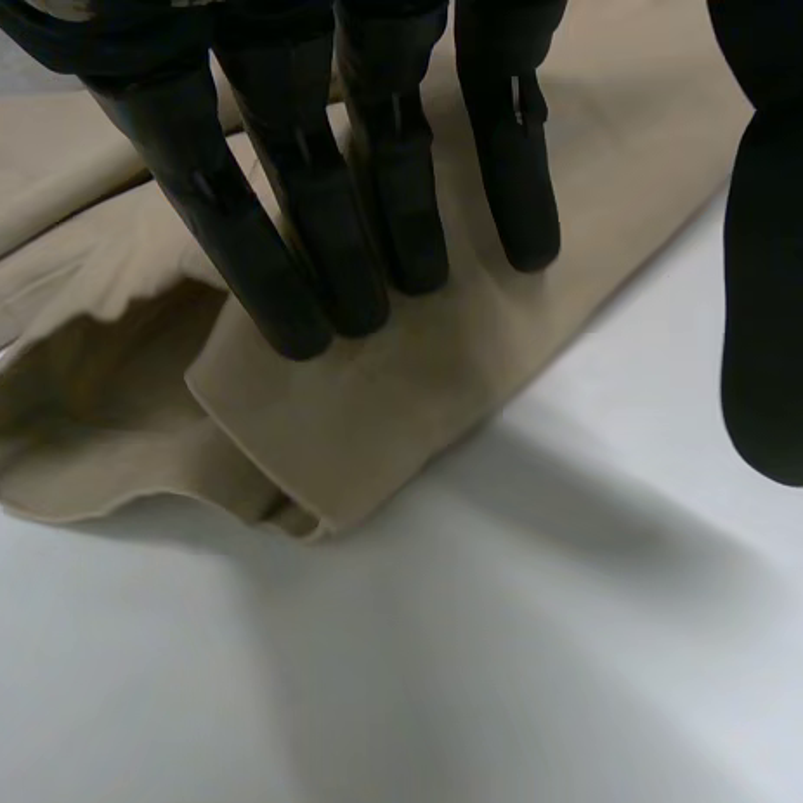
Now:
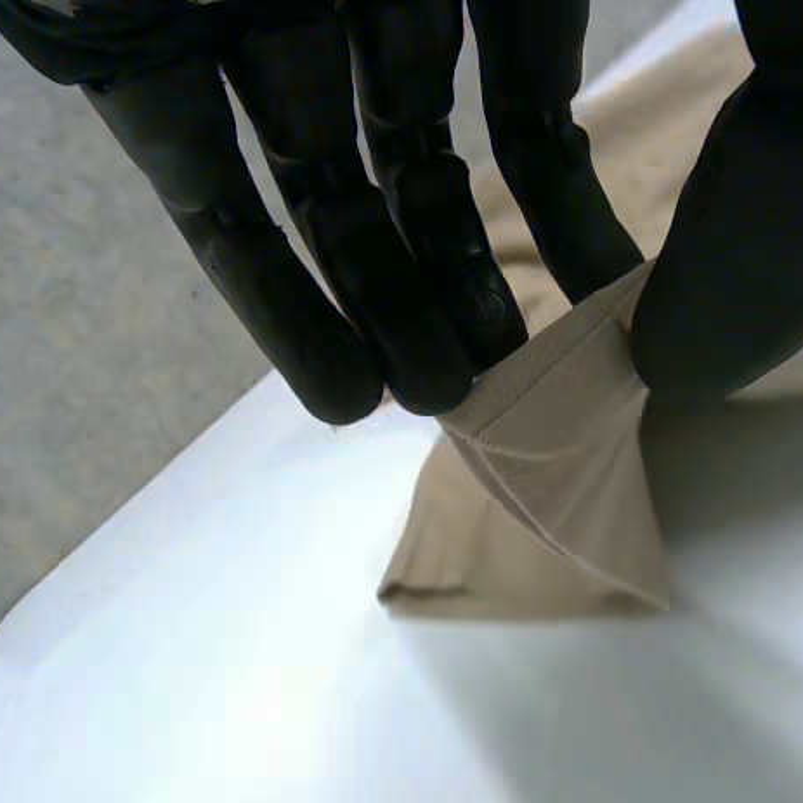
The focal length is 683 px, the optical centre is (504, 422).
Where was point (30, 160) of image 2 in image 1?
out of view
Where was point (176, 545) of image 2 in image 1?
out of view
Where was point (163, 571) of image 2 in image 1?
out of view
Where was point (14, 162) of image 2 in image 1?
out of view
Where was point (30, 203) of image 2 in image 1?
out of view
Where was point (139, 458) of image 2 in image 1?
out of view
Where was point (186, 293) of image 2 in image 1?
out of view
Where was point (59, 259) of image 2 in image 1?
out of view
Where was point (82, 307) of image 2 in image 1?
out of view
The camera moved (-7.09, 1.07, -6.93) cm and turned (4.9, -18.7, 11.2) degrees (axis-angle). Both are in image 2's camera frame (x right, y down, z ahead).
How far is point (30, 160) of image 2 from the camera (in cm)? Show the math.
Match in image 1: out of view, so can't triangulate
Depth ≈ 53.8 cm
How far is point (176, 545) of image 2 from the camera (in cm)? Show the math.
Match in image 1: out of view, so can't triangulate
Depth ≈ 50.7 cm
